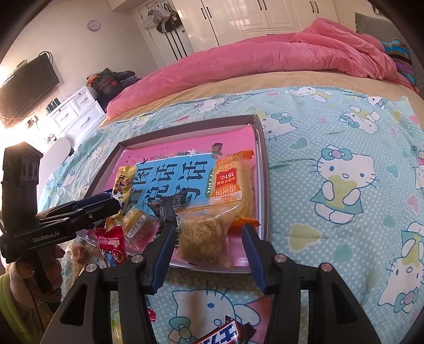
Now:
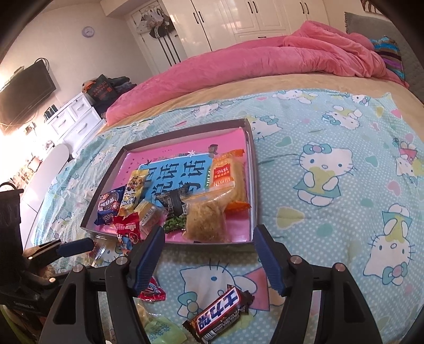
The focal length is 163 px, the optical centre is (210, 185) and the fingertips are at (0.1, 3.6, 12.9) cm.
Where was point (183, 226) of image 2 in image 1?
[177, 241]
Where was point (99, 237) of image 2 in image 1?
[89, 242]
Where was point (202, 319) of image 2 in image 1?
out of view
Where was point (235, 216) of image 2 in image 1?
[240, 233]
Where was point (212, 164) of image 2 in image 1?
[215, 167]
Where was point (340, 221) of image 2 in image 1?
[361, 243]
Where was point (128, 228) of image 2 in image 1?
[110, 243]
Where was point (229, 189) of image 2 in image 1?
[234, 201]
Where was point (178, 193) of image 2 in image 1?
[173, 202]
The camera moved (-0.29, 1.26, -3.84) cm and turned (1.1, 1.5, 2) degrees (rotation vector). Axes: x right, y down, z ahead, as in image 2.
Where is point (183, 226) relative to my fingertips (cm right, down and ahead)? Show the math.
Same point in image 1: (177, 241)
Lens distortion: too large to triangulate
Depth by eye ≈ 20.0 cm
Right of the camera ≈ -3.4 cm
Down from the camera ≈ 5.2 cm
Offset = (right, down, depth) - fingertips = (-3.4, 5.2, 20.0) - (0.1, 3.6, 12.9) = (-3.5, 1.6, 7.1) cm
Between the fingers? no
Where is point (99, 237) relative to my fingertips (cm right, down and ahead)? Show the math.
Same point in image 1: (89, 242)
Lens distortion: too large to triangulate
Depth by eye ≈ 23.6 cm
Right of the camera ≈ -20.2 cm
Down from the camera ≈ 9.5 cm
Offset = (right, down, depth) - fingertips = (-20.2, 9.5, 23.6) - (0.1, 3.6, 12.9) = (-20.3, 5.9, 10.7) cm
Between the fingers? no
